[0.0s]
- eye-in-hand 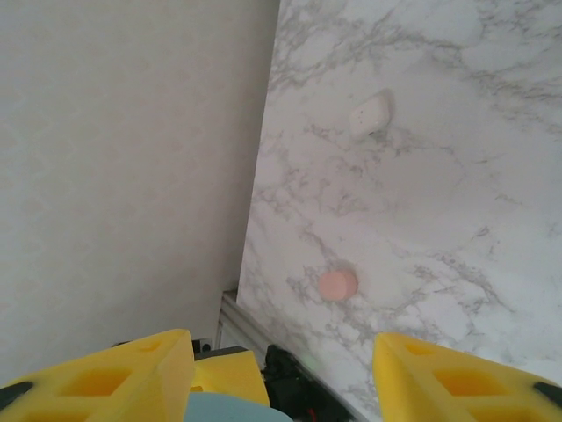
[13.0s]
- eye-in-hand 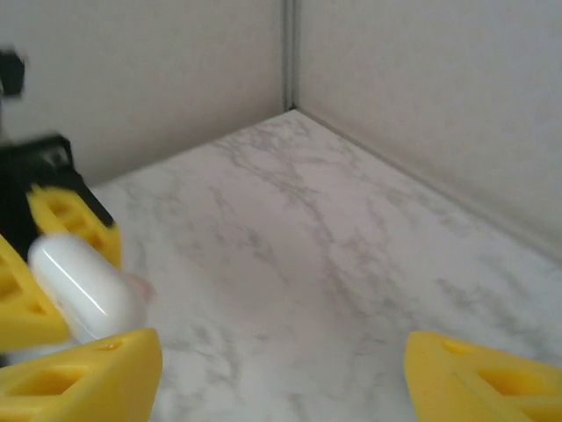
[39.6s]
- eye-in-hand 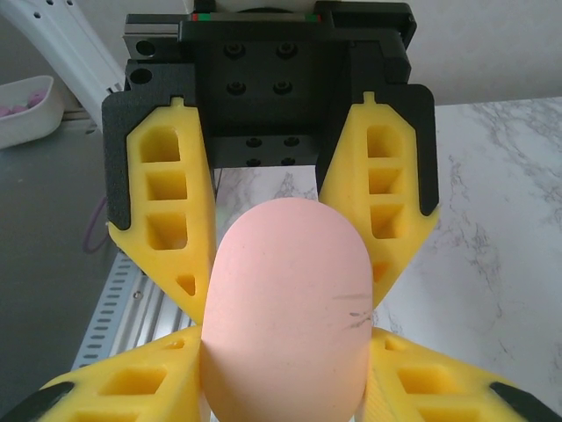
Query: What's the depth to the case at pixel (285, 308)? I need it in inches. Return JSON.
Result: {"result_in": 3.1}
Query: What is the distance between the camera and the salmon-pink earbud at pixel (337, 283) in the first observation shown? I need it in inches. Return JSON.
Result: {"result_in": 18.5}
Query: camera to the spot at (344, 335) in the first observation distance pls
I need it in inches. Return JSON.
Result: {"result_in": 19.2}
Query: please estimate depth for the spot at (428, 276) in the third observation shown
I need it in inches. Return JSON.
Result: {"result_in": 16.5}
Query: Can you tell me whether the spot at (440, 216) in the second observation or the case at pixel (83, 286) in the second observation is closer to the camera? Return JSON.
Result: {"result": "case at pixel (83, 286) in the second observation"}
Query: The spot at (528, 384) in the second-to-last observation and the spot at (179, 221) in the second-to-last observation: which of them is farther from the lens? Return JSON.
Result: {"result": "spot at (179, 221) in the second-to-last observation"}
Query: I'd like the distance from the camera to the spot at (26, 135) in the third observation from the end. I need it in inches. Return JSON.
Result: {"result_in": 21.0}
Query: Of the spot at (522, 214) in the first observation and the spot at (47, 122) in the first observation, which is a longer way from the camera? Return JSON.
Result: {"result": "spot at (47, 122) in the first observation"}
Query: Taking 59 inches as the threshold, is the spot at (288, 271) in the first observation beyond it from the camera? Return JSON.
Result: {"result": false}
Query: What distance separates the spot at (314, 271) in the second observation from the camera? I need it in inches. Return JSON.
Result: {"result_in": 21.0}
